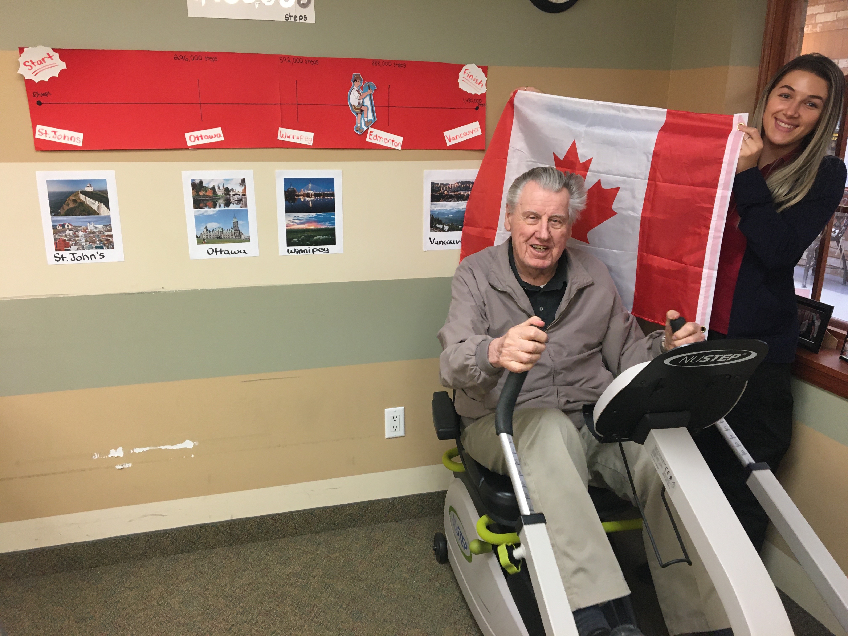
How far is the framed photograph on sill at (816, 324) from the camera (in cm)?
187.3
